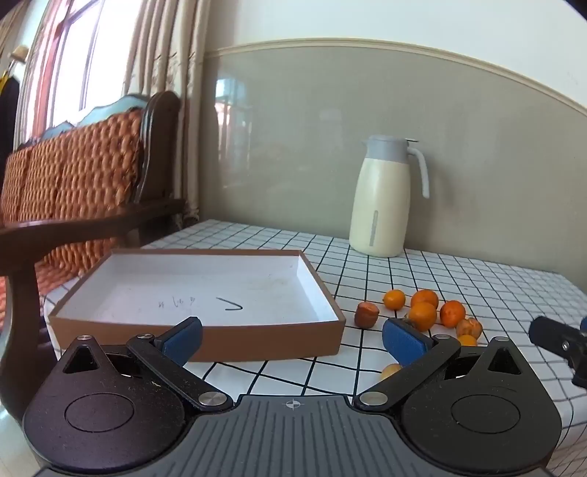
Prompt: Guess how far the spot at (183,38) is from the lens.
Response: 61 cm

Prompt: Would the spot at (161,468) be farther from the viewpoint than the spot at (463,166)? Reply YES or NO.
Response: NO

Prompt: From where this photo was taken, how far away is the spot at (77,167)?
Response: 70 cm

Prompt: 120 cm: is the spot at (342,102) farther than that from the camera? Reply YES or NO.
Response: NO

